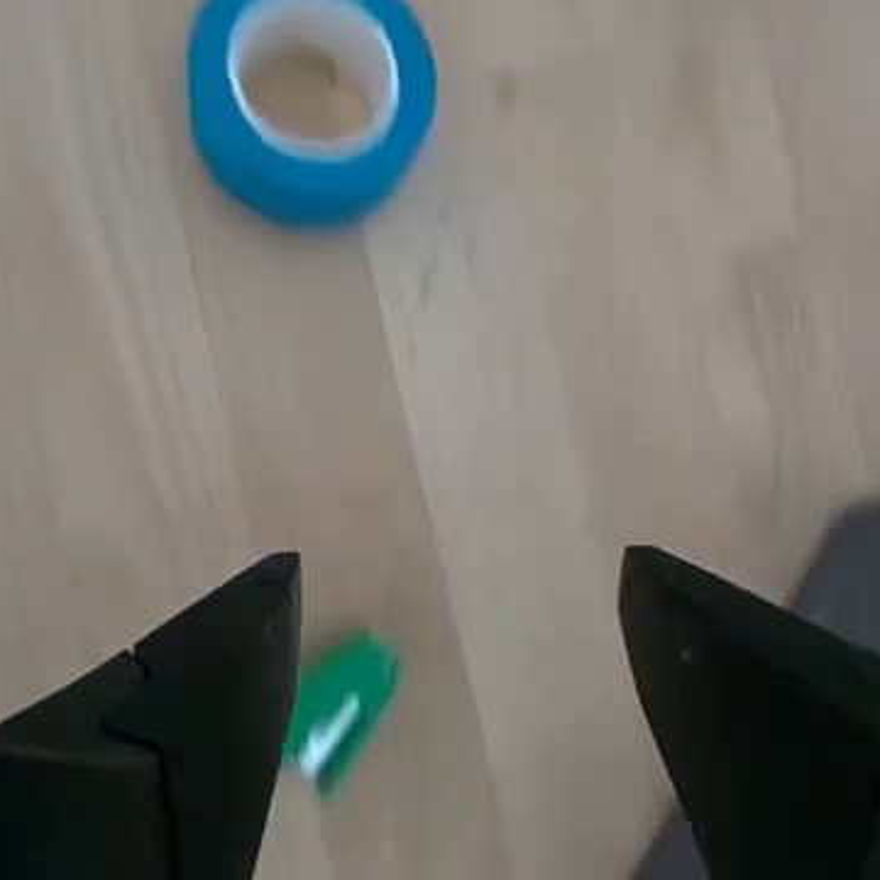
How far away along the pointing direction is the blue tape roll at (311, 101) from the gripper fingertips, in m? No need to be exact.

Roughly 0.14m

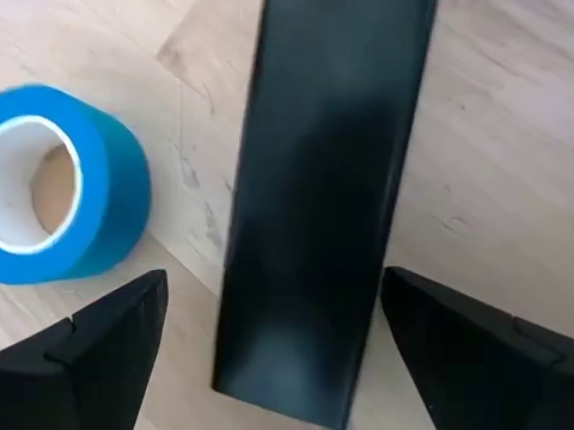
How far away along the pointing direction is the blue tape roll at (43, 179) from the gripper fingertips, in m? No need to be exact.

Roughly 0.03m

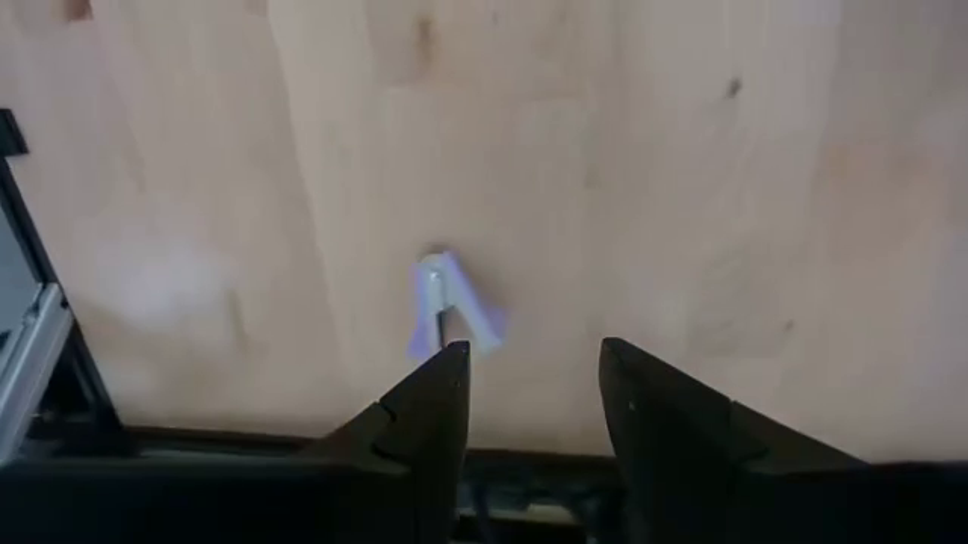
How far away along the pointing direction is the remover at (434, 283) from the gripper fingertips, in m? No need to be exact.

Roughly 0.13m

